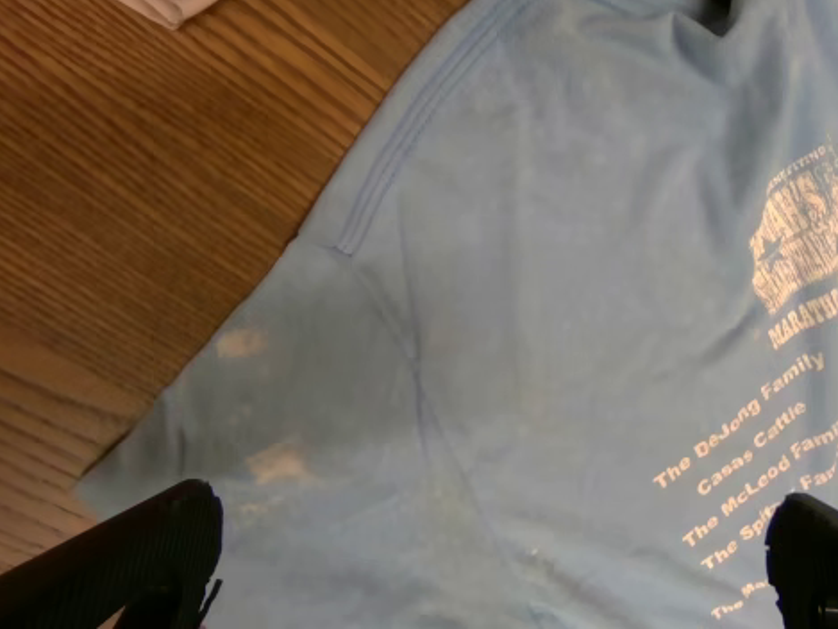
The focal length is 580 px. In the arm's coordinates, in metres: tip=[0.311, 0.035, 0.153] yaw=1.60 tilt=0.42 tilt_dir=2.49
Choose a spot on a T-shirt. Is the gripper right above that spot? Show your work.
T-shirt: at (662, 295)
Spot straight below the gripper: (395, 339)
Gap right in the image ~ 0.124 m
Gap up in the image ~ 0.016 m
Image right, in the arm's axes = (cos(yaw), sin(yaw)) = (cos(1.60), sin(1.60)) = (-0.029, 1.000)
Image up, in the arm's axes = (-sin(yaw), cos(yaw)) = (-1.000, -0.029)
Move = gap right * image right + gap up * image up = 0.124 * (-0.029, 1.000) + 0.016 * (-1.000, -0.029) = (-0.020, 0.124) m
Target = tip + move = (0.311, 0.035) + (-0.020, 0.124) = (0.291, 0.159) m
Length of the move = sqrt((-0.020)**2 + 0.124**2) = 0.126 m
Lined up (within 0.02 m)? 0.126 >= 0.02, so no
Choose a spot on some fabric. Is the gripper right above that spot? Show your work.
Fabric: at (168, 11)
Spot straight below the gripper: (395, 339)
Gap right in the image ~ -0.079 m
Gap up in the image ~ 0.123 m
Image right, in the arm's axes = (cos(yaw), sin(yaw)) = (cos(1.60), sin(1.60)) = (-0.029, 1.000)
Image up, in the arm's axes = (-sin(yaw), cos(yaw)) = (-1.000, -0.029)
Move = gap right * image right + gap up * image up = -0.079 * (-0.029, 1.000) + 0.123 * (-1.000, -0.029) = (-0.121, -0.083) m
Target = tip + move = (0.311, 0.035) + (-0.121, -0.083) = (0.190, -0.048) m
Length of the move = sqrt((-0.121)**2 + (-0.083)**2) = 0.147 m
Lined up (within 0.02 m)? 0.147 >= 0.02, so no
